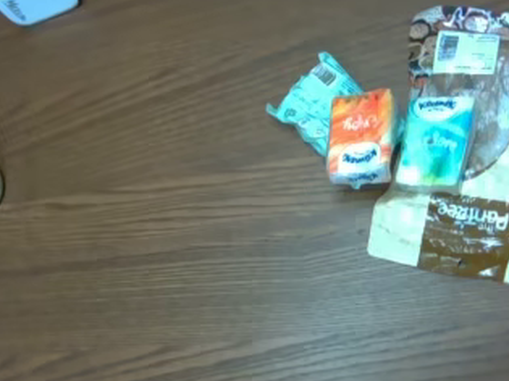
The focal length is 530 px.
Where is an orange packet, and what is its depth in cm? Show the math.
Position in the image: (361, 138)
Edges: (356, 186), (365, 95)
Size in pixels = √((365 - 356)² + (186 - 95)²) = 91 px
Physical size ≈ 7.5 cm
Depth = focal length · physical size / size in pixels = 530 · 7.5 / 91 = 43.7 cm
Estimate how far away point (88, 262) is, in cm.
53.9
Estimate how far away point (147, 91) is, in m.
0.550
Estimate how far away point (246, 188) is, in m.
0.501
